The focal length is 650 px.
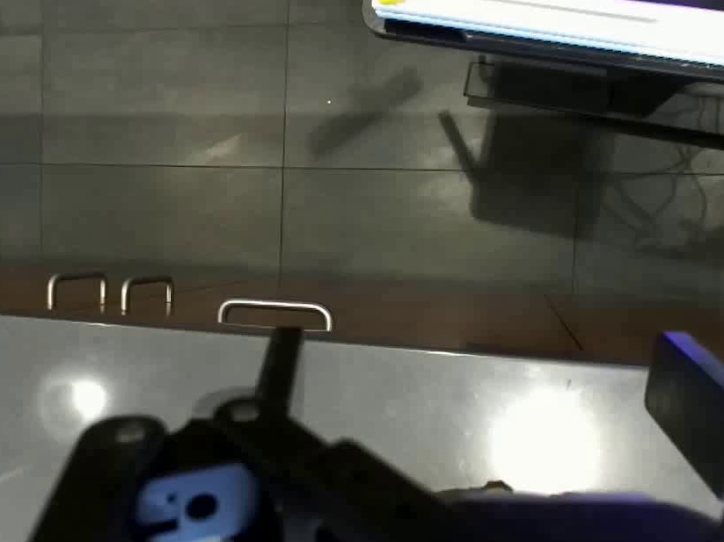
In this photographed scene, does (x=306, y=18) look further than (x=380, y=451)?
Yes

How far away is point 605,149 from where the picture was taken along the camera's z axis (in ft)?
3.95

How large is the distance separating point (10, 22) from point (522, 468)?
1.66 m

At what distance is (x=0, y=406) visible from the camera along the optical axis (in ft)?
1.64

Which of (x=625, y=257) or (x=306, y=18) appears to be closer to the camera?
(x=625, y=257)

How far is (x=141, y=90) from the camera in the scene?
1.48 meters

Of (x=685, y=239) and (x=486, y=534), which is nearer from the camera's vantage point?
(x=486, y=534)

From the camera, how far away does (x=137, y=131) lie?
1482mm

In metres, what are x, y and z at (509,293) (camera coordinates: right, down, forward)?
(0.291, 0.046, 1.270)

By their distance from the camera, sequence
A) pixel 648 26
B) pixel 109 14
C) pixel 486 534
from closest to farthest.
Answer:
1. pixel 486 534
2. pixel 648 26
3. pixel 109 14

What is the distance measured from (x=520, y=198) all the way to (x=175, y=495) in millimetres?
1204

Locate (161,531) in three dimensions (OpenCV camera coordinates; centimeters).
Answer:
(-3.3, 4.3, 10.5)

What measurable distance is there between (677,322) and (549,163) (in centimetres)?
38.0

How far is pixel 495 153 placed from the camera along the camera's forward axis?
1.26 metres

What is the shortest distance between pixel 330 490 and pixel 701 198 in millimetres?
1250

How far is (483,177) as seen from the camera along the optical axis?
1.26 metres

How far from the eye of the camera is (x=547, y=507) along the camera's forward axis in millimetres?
95

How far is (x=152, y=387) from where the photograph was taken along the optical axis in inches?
18.30

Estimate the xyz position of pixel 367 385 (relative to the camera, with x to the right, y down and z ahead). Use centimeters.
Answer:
(0.3, 7.6, 42.7)

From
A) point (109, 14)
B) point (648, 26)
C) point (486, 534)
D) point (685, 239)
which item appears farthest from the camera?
point (109, 14)

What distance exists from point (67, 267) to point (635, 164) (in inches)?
50.44

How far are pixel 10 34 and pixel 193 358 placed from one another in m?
1.47

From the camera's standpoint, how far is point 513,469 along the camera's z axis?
0.41m
